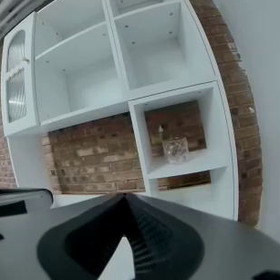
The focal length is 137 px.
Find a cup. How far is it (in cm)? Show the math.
Position in the image: (174, 149)
Opposite edges: (164, 153), (188, 149)
Size in the image = sqrt((188 - 164)**2 + (153 - 149)**2) = 24 px
Actual size ~ 8.4 cm
Depth = focal length * actual size / size in the image = 137 * 8.4 / 24 = 47.9 cm
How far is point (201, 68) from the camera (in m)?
0.438
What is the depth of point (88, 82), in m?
0.757
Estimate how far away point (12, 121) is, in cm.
60.3
